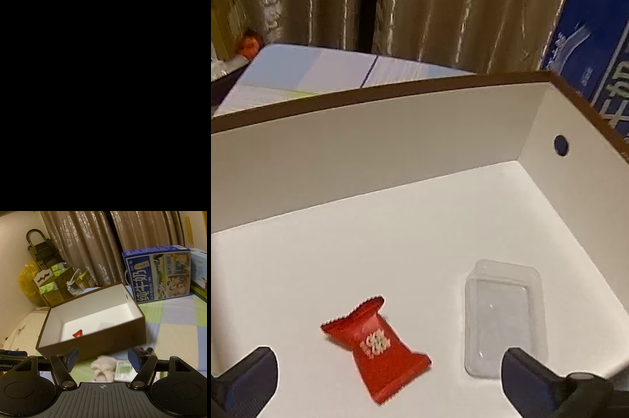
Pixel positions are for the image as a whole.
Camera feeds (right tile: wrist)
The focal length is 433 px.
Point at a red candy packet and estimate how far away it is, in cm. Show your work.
Pixel: (377, 353)
Edge pixels: (351, 311), (405, 385)
Size in the image = √((405 − 351)² + (385 − 311)²) = 92 px
Real size ≈ 6.4 cm
Depth = focal length × real size / size in the image = 433 × 6.4 / 92 = 30.1 cm
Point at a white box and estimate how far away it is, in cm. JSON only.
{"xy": [354, 155], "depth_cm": 34.9}
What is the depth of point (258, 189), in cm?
33.5
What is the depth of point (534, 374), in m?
0.12
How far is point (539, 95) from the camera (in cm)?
37.6
